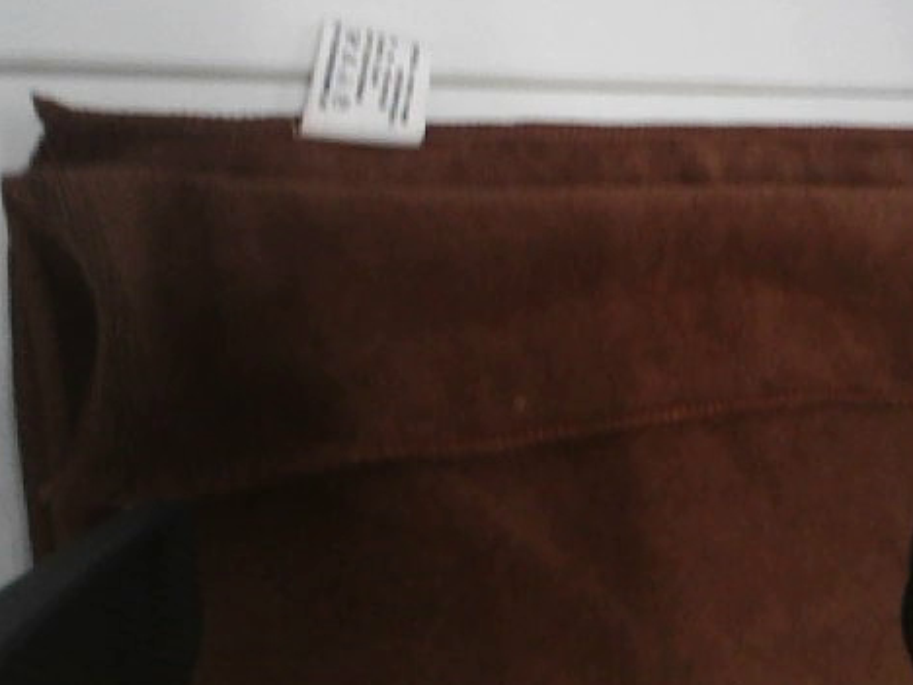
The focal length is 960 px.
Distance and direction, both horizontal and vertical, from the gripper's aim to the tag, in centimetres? left: 4.1 cm, up: 4.3 cm
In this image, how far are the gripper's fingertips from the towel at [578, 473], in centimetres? 9.8 cm
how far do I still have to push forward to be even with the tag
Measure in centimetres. 12.2 cm
